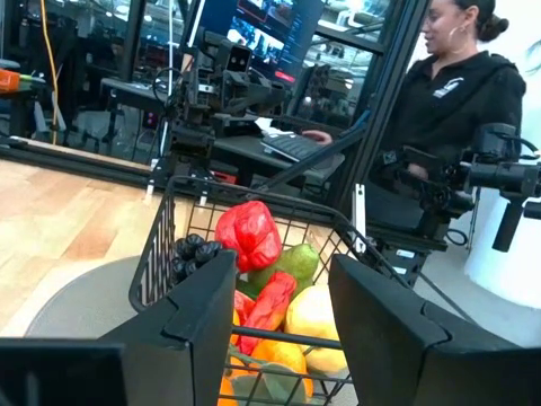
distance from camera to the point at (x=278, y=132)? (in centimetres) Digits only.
145
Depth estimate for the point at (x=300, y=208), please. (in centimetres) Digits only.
88
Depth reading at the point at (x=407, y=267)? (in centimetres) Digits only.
96
